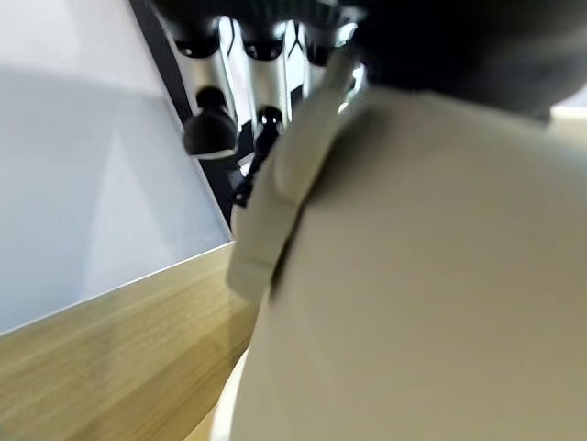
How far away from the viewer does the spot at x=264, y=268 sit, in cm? 8.1
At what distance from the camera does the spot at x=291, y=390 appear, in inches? 3.0
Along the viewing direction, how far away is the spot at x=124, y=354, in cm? 17.5
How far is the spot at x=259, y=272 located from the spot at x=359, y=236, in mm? 33
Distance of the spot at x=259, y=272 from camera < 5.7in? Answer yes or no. Yes.
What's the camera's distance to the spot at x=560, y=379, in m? 0.045
